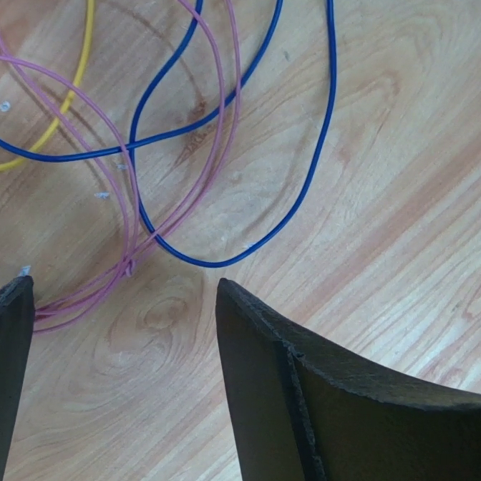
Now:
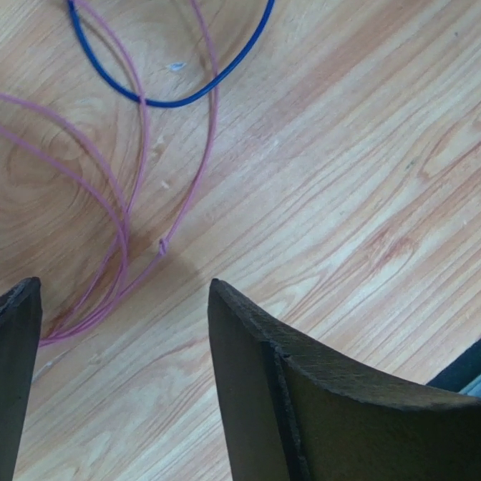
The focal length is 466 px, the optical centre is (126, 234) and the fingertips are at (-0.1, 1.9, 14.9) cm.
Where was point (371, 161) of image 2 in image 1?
[420, 307]
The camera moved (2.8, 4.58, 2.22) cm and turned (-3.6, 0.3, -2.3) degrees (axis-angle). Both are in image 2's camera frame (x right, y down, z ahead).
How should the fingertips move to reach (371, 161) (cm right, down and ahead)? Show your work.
Same point in image 1: (420, 307)
Lens distortion: small
Corrected for the turn = (420, 307) rotated by (3.6, -0.3, 2.3) degrees = (412, 289)
Parallax in y = 289 - 161 = 128 px
Pixels from centre = 289 - 234 = 55 px
Depth = (focal length * move down - pixels from centre * move ahead) / parallax = (466 * 4.58 - 55 * 2.22) / 128 = (2134.28 - 122.1) / 128 = 2012.18 / 128 = 15.7 cm
Right of the camera = (x - centre x) * depth / focal length = (371 - 126) * 15.7 / 466 = 8.3 cm
Down from the camera = (y - centre y) * depth / focal length = (161 - 234) * 15.7 / 466 = -2.5 cm
Offset = (right, down, depth) - fingertips = (8.3, -2.5, 15.7) - (-0.1, 1.9, 14.9) = (8.4, -4.4, 0.8) cm
Between the fingers? no
